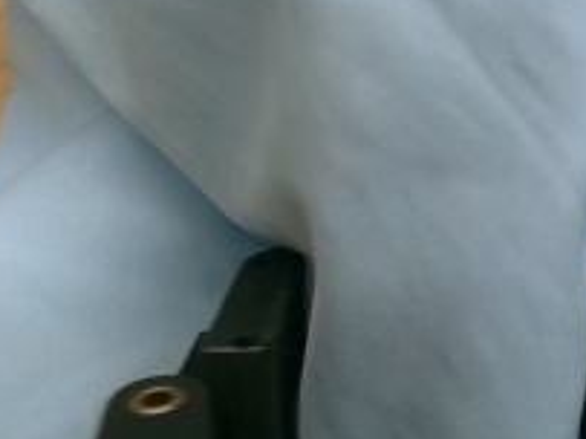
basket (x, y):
not found
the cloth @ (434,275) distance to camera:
6.7 centimetres
